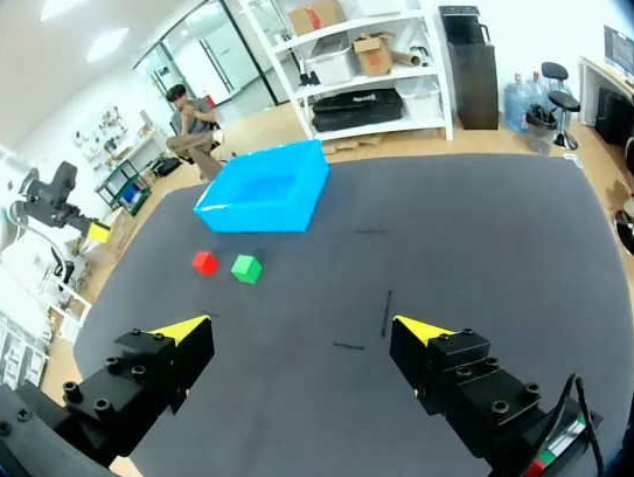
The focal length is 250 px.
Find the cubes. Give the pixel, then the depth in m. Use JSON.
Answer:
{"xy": [203, 262], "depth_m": 0.396}

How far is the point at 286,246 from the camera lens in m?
0.39

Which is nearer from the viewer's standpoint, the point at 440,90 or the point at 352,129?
the point at 440,90

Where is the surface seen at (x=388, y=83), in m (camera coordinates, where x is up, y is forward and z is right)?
(1.254, 1.667, 0.588)

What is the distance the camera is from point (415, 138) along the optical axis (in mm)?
1650

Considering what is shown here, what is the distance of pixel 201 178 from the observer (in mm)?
2671

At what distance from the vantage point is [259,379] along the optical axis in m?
0.26

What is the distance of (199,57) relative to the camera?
2831mm

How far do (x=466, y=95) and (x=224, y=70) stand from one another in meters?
3.44

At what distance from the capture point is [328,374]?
0.785 ft

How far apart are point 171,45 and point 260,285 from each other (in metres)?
4.60

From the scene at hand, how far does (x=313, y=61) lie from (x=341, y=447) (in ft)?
5.88

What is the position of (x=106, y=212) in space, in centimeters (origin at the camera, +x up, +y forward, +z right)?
(43.1, 303.2, -352.8)

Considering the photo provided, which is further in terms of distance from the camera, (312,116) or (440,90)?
(312,116)

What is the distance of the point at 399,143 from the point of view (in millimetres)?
1680

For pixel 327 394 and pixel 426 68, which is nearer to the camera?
pixel 327 394

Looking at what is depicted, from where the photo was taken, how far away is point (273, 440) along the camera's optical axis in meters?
0.20

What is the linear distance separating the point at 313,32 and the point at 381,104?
2.346 ft
